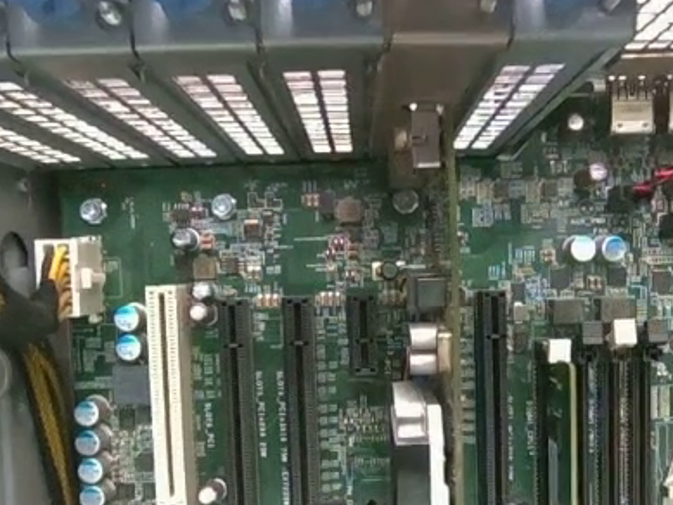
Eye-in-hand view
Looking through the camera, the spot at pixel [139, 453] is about 0.220 m away.
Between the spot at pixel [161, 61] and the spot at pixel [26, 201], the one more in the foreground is the spot at pixel [161, 61].
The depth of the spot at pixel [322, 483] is 0.218 m.
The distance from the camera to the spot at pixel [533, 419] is 0.215 m.
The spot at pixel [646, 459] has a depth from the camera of 0.210 m.
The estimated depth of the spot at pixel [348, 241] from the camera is 0.222 m.
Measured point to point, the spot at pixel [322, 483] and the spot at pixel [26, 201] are 0.128 m apart.
